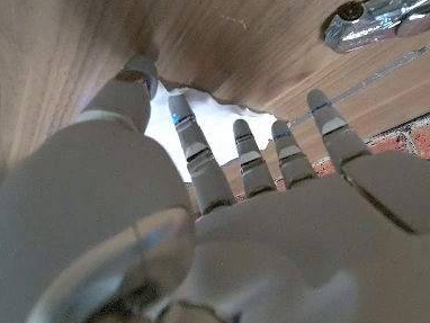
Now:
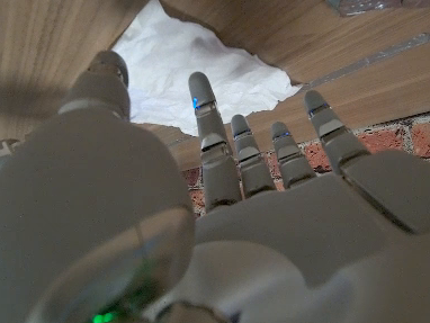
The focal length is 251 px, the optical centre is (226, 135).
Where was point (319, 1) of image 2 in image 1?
[316, 43]
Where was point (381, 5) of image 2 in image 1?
[376, 38]
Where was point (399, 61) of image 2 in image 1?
[392, 78]
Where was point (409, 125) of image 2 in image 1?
[408, 130]
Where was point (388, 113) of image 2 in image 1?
[387, 123]
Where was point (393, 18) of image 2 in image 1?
[385, 44]
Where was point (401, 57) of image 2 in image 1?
[394, 74]
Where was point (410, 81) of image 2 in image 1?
[404, 92]
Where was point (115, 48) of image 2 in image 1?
hidden
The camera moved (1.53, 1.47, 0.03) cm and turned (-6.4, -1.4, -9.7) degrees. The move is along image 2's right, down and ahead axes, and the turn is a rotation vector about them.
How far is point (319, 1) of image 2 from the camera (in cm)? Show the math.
Match in image 1: (316, 43)
Lens distortion: small, but non-square pixels can throw off triangulation
Estimated depth ≈ 15.9 cm
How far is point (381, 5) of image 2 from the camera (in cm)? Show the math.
Match in image 1: (376, 38)
Lens distortion: small, but non-square pixels can throw off triangulation
Estimated depth ≈ 14.4 cm
